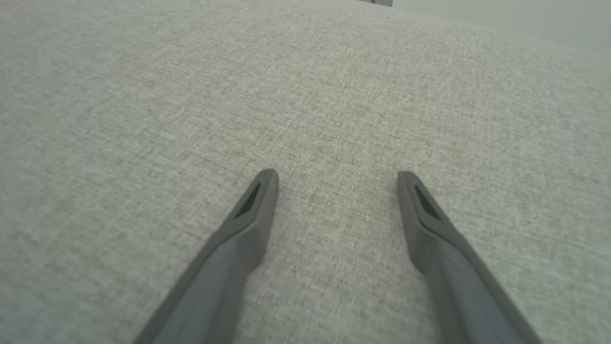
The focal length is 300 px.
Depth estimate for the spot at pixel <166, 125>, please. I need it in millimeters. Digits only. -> 119
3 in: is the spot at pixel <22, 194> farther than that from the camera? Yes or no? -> yes
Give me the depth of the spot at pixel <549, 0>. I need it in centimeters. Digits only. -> 41.1
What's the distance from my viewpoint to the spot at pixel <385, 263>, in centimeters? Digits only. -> 8.4
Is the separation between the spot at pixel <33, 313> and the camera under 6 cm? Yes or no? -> no
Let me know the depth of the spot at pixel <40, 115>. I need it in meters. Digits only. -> 0.124
